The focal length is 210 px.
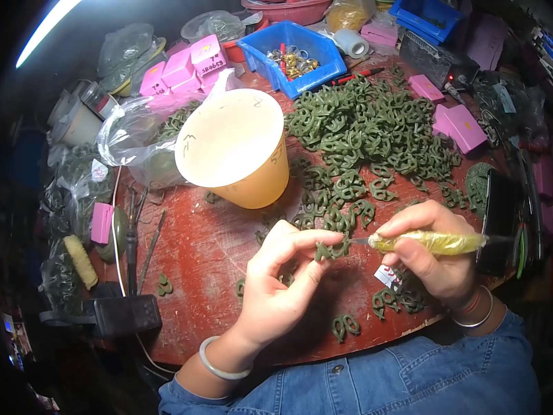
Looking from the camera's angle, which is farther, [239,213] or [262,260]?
[239,213]

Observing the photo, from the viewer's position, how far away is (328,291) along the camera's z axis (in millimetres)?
252

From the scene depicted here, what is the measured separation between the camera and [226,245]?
292 millimetres

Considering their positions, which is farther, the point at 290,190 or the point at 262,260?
the point at 290,190

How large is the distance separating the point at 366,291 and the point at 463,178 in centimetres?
24.9

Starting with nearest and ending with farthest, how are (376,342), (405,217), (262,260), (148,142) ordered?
(405,217) → (262,260) → (376,342) → (148,142)

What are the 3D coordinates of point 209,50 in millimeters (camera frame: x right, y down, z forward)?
(-107, -231, 242)

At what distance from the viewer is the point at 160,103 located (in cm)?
28.4

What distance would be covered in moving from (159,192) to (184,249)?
11.7cm

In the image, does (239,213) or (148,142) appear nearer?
(239,213)

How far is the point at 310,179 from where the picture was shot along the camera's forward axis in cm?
28.4

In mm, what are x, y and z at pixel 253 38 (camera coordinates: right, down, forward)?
(-57, -332, 320)

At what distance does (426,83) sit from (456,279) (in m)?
0.370

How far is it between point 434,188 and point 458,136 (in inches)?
4.08

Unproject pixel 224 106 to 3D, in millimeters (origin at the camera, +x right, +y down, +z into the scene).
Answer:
(-65, -120, 230)

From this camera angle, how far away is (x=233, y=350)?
0.598 feet

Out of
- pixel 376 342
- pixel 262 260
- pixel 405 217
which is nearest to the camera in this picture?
pixel 405 217

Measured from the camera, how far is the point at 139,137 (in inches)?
10.70

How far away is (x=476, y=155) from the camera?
252 millimetres

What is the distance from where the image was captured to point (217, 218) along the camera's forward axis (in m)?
0.305

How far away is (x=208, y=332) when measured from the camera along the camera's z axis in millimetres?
264

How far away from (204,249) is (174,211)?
0.087 meters

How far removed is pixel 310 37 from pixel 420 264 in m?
0.398
